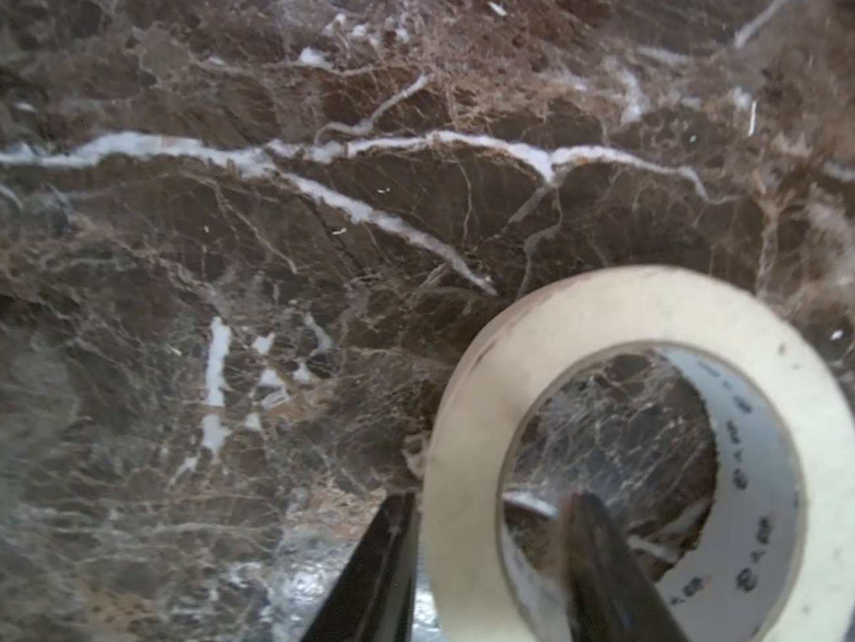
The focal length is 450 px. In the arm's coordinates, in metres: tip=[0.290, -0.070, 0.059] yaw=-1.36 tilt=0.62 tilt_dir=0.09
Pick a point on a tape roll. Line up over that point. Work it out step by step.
Tape roll: at (762, 588)
Spot straight below the gripper: (486, 493)
Offset right in the picture ≈ 0.073 m
Offset up in the picture ≈ -0.027 m
Picture right, in the arm's axes = (cos(yaw), sin(yaw)) = (cos(-1.36), sin(-1.36)) = (0.209, -0.978)
Picture up, in the arm's axes = (-sin(yaw), cos(yaw)) = (0.978, 0.209)
Move = offset right · picture right + offset up · picture up = 0.073 · (0.209, -0.978) + (-0.027) · (0.978, 0.209) = (-0.011, -0.077) m
Goal = tip + move = (0.290, -0.070) + (-0.011, -0.077) = (0.279, -0.147) m
Length of the move = √((-0.011)² + (-0.077)²) = 0.078 m
Lined up to begin with (within 0.02 m)? 0.078 ≥ 0.02, so no
